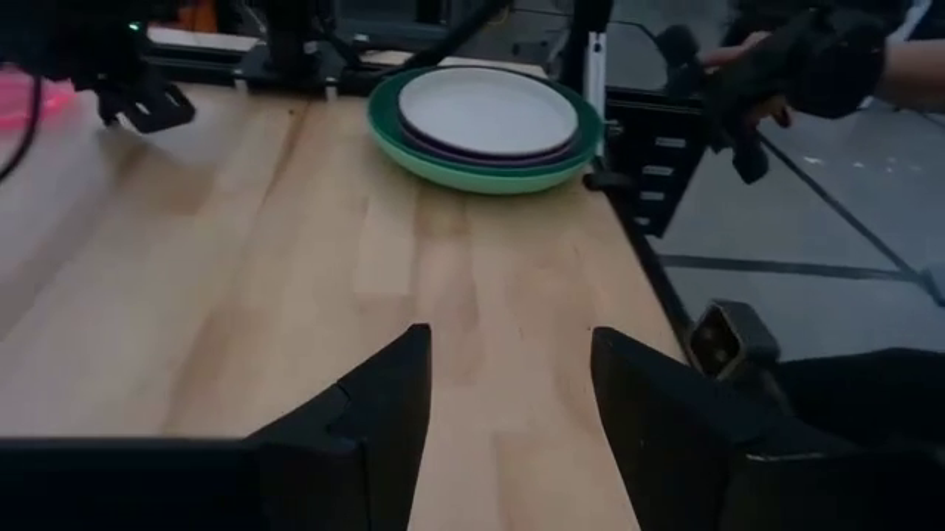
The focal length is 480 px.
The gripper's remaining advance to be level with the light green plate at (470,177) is 14 inches.
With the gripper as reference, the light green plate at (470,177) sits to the left.
